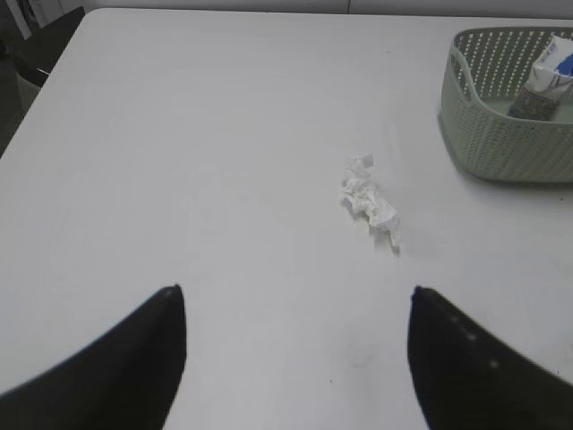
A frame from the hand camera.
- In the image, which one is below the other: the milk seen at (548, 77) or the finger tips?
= The finger tips
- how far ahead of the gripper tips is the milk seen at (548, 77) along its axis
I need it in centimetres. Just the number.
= 31.2
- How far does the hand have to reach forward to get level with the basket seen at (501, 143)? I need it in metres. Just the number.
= 0.294
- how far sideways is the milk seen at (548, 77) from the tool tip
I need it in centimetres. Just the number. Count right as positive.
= 22.8
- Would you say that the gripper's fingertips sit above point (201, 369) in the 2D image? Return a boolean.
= True
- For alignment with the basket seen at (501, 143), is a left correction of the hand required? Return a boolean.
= False
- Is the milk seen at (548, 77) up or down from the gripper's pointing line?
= up
